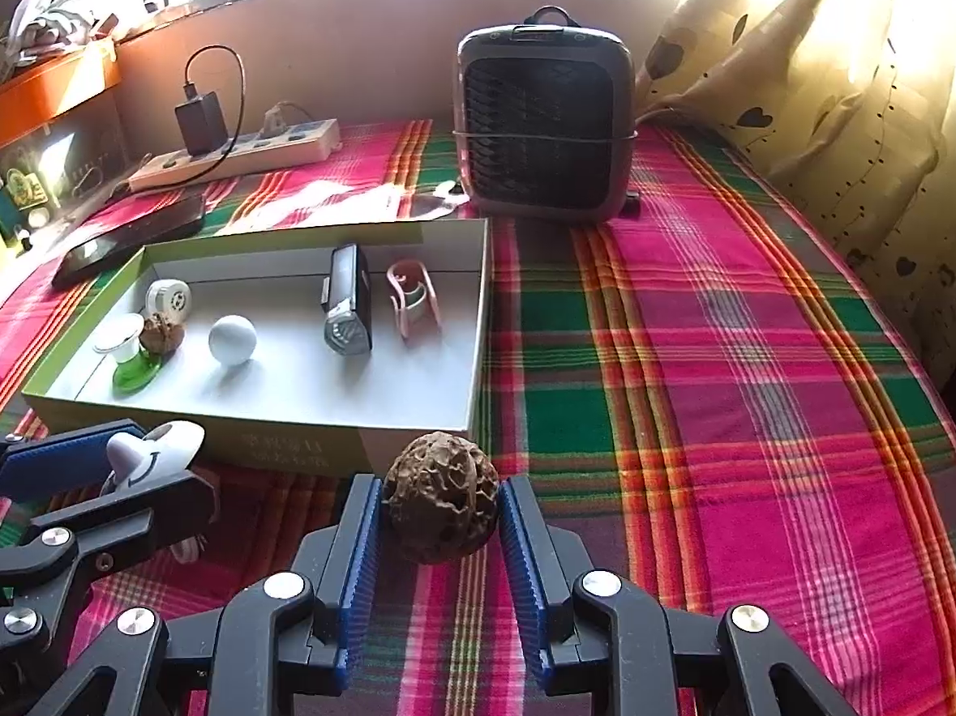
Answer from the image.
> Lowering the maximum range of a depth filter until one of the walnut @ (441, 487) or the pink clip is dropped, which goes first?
the pink clip
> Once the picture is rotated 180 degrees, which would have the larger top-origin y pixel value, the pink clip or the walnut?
the pink clip
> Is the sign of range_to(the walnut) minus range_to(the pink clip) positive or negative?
negative
